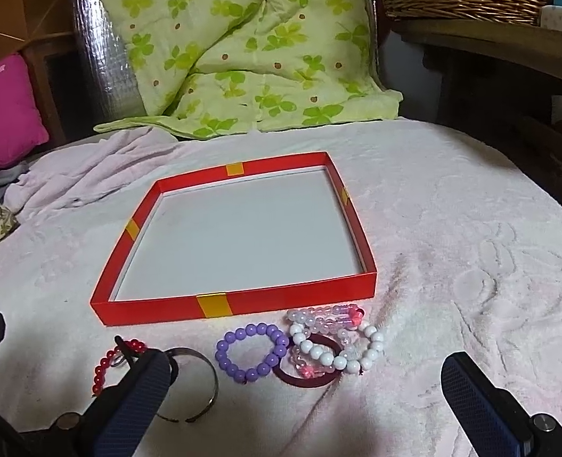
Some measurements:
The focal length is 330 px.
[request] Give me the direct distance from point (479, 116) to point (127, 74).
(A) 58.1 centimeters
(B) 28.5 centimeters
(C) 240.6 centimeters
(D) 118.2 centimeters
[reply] D
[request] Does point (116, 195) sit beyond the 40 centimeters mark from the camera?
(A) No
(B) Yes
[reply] B
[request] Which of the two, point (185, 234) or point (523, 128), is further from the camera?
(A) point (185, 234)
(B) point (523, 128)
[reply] B
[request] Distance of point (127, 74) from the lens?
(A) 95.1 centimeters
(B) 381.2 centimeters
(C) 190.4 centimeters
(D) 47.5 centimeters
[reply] A
